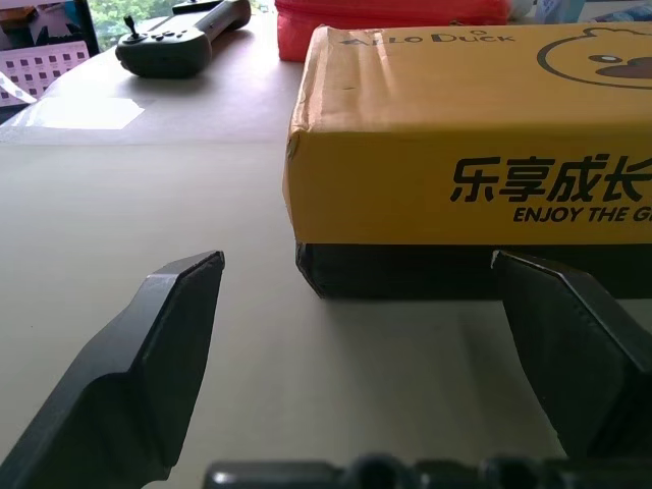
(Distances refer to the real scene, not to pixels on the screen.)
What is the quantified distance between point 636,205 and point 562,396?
8.3 centimetres

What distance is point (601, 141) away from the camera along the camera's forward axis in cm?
11.0

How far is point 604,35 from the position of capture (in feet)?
0.542

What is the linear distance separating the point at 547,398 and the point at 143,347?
76mm

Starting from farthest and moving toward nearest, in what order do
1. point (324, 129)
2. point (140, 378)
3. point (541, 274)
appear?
point (324, 129)
point (541, 274)
point (140, 378)

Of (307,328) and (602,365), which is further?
(307,328)

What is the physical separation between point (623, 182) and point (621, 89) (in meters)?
0.029

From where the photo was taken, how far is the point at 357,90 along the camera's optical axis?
125 mm

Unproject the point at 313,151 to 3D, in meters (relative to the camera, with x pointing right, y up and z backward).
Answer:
(-0.004, 0.027, -0.115)

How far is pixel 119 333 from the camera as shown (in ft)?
0.211

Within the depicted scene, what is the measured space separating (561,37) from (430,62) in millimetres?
66

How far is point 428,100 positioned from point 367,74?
3.4 cm

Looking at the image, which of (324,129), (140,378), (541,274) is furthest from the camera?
(324,129)

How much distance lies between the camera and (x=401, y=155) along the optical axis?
0.375 feet

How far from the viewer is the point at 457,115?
0.112 metres

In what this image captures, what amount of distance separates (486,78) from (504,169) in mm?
35

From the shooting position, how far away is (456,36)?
17.7 cm

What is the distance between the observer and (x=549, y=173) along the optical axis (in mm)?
116

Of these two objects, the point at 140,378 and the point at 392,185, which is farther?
the point at 392,185

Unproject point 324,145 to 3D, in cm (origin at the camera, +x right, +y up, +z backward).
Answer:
(0.0, 2.9, -11.4)

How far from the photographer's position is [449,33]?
180 millimetres

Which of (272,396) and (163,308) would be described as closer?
(163,308)

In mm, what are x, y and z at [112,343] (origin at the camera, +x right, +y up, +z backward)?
(-34, -15, -63)
